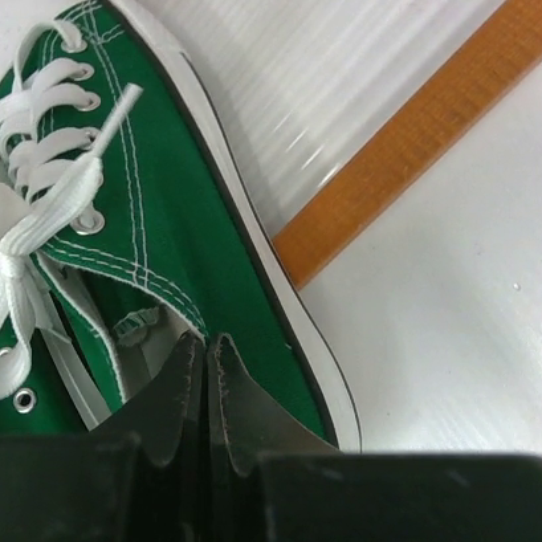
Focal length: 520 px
Scanning the picture right to left like Arabic text, which would you reach first, the green shoe at 170,215 or the low rail at 408,135?
the low rail
Copying the photo's arrangement of the low rail at 408,135 and the green shoe at 170,215 onto a shelf, which side would the green shoe at 170,215 occupy, right or left?
left
